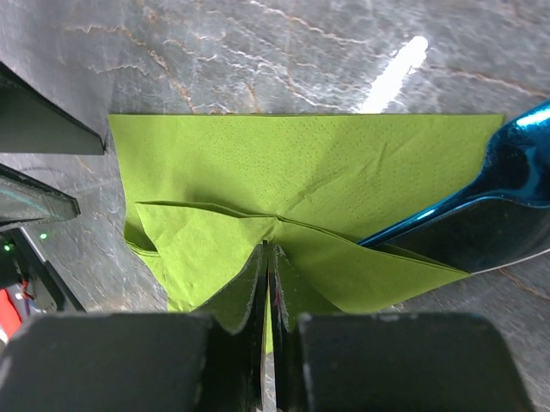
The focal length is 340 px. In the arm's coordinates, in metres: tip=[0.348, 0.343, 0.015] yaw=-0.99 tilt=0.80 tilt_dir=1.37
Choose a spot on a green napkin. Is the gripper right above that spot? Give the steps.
Green napkin: pixel (216, 184)
Going straight down, the gripper lands at: (271, 252)
Error right in the image ~ -0.033 m
Error up in the image ~ 0.026 m
Image right, in the arm's axes = (cos(yaw), sin(yaw)) = (cos(-0.99), sin(-0.99)) = (0.549, -0.836)
Image up, in the arm's axes = (-sin(yaw), cos(yaw)) = (0.836, 0.549)
Move = error right * image right + error up * image up = -0.033 * (0.549, -0.836) + 0.026 * (0.836, 0.549) = (0.004, 0.042) m
Target = tip + move = (0.348, 0.343) + (0.004, 0.042) = (0.352, 0.385) m
Length of the move = sqrt(0.004**2 + 0.042**2) = 0.042 m
Lined up (within 0.02 m)? 0.042 >= 0.02, so no
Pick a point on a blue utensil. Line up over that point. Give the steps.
Blue utensil: pixel (514, 175)
Going straight down, the gripper lands at: (271, 252)
Error right in the image ~ 0.081 m
Error up in the image ~ 0.047 m
Image right, in the arm's axes = (cos(yaw), sin(yaw)) = (cos(-0.99), sin(-0.99)) = (0.549, -0.836)
Image up, in the arm's axes = (-sin(yaw), cos(yaw)) = (0.836, 0.549)
Move = error right * image right + error up * image up = 0.081 * (0.549, -0.836) + 0.047 * (0.836, 0.549) = (0.084, -0.042) m
Target = tip + move = (0.348, 0.343) + (0.084, -0.042) = (0.432, 0.301) m
Length of the move = sqrt(0.084**2 + (-0.042)**2) = 0.094 m
Lined up before moving (within 0.02 m)? 0.094 >= 0.02, so no
